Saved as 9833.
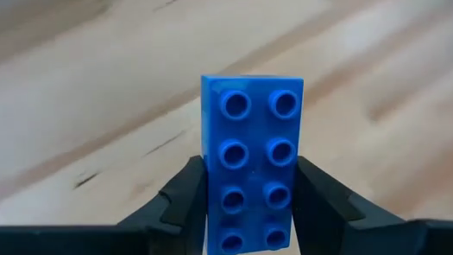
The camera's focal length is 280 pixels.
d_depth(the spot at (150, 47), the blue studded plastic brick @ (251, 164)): 2.4 inches
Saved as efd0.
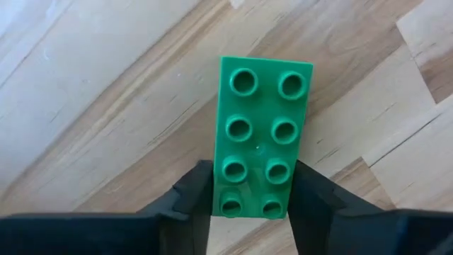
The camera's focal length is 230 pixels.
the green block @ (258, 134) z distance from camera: 3.1 inches
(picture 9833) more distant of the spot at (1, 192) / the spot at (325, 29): the spot at (325, 29)
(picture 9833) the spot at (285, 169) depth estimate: 3.8 inches
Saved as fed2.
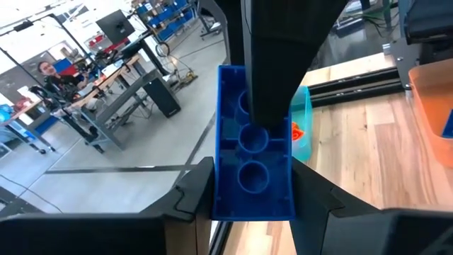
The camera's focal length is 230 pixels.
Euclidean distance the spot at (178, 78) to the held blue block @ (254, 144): 176.2 inches
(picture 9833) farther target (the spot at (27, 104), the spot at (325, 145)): the spot at (325, 145)
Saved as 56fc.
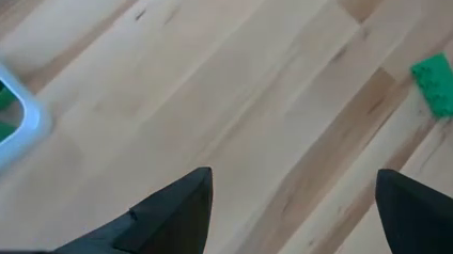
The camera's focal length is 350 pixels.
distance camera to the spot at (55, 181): 13.0 inches
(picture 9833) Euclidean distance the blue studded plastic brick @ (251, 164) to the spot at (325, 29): 5.8 inches
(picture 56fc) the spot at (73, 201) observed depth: 13.0 inches
